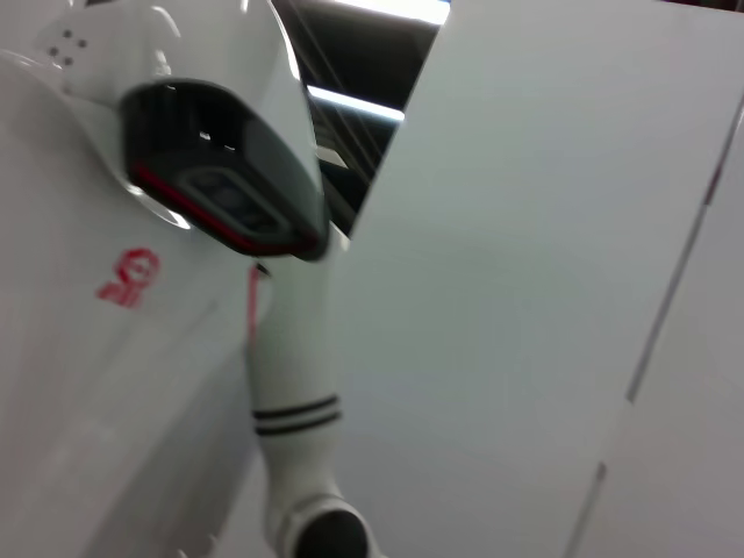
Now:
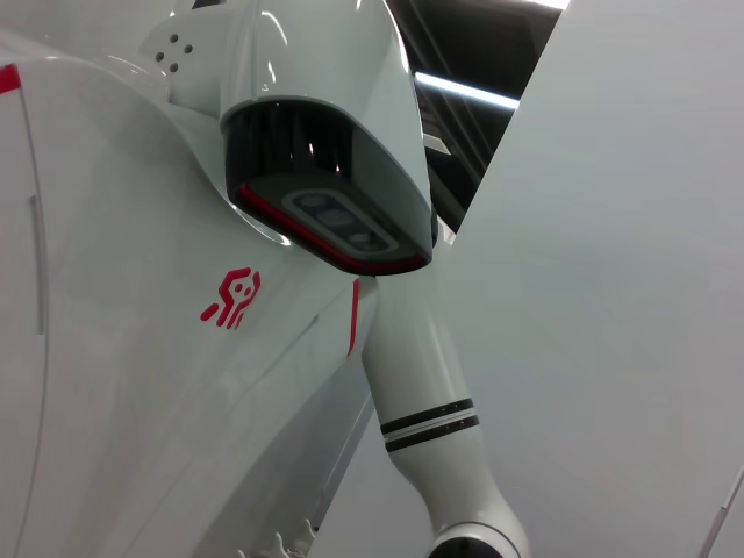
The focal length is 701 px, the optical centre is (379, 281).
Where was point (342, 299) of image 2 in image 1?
[238, 287]
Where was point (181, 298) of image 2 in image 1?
[81, 275]
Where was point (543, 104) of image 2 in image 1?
[431, 109]
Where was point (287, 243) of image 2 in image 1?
[184, 225]
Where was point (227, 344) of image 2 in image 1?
[126, 324]
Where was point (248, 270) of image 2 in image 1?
[146, 250]
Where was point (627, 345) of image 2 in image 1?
[509, 333]
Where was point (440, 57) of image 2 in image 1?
[332, 74]
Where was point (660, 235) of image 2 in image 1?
[535, 231]
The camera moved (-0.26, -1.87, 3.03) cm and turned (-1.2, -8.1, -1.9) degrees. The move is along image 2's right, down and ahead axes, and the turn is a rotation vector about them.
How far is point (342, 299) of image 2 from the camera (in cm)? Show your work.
Same point in image 1: (238, 287)
Lens distortion: small
Without the rotation = (238, 287) rotated by (1.2, 8.1, 1.9) degrees = (339, 269)
Shift in y = 269 − 299 = -30 px
Pixels from centre = 269 − 281 = -12 px
Depth = (focal length × move down − pixels from centre × move ahead) / shift = (701 × (-1.87) − (-12) × 3.03) / (-30) = (-1310.87 − (-36.36)) / (-30) = -1274.51 / (-30) = 42.5 cm
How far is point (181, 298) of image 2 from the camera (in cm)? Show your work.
Same point in image 1: (81, 275)
Lens distortion: small
Without the rotation = (81, 275) rotated by (1.2, 8.1, 1.9) degrees = (193, 253)
Shift in y = 253 − 298 = -45 px
Pixels from centre = 253 − 281 = -28 px
Depth = (focal length × move down − pixels from centre × move ahead) / shift = (701 × (-1.87) − (-28) × 3.03) / (-45) = (-1310.87 − (-84.84)) / (-45) = -1226.03 / (-45) = 27.2 cm
